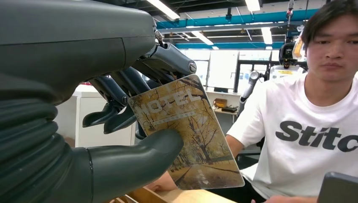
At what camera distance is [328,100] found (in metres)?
0.579

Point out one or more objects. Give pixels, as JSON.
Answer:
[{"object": "room key card", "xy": [189, 131]}]

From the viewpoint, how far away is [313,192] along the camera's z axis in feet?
1.993
